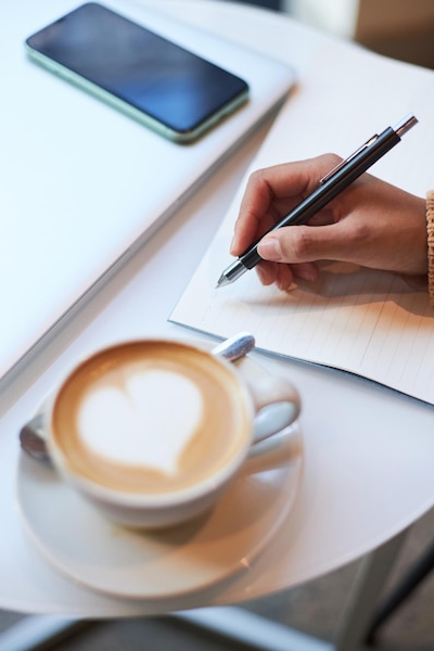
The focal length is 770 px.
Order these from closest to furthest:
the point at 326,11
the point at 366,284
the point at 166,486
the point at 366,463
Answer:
the point at 166,486, the point at 366,463, the point at 366,284, the point at 326,11

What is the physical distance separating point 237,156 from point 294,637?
2.09 feet

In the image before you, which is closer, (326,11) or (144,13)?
(144,13)

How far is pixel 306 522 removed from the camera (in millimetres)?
503

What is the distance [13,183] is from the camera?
669 millimetres

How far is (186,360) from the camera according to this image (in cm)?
47

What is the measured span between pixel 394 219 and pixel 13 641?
29.2 inches

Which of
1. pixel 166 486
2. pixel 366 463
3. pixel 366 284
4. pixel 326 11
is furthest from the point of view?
pixel 326 11

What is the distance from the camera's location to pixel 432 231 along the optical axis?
62cm

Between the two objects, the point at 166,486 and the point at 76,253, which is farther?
the point at 76,253

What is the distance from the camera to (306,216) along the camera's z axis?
2.00ft

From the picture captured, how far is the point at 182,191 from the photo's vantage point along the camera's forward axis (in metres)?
0.67

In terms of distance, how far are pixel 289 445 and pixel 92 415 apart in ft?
0.45

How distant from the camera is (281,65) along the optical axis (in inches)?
31.2

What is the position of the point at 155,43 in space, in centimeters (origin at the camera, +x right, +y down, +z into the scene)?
(-6, -29, 78)

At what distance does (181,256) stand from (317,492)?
0.79 ft

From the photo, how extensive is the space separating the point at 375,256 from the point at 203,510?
0.26 meters

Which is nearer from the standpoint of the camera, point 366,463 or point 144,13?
point 366,463

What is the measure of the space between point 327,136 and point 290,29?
20 centimetres

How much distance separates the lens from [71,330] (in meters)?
0.60

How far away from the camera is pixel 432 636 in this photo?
108 cm

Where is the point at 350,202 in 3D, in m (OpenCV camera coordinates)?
(0.11, -0.10, 0.63)

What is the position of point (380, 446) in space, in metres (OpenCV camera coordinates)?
(0.12, 0.09, 0.54)
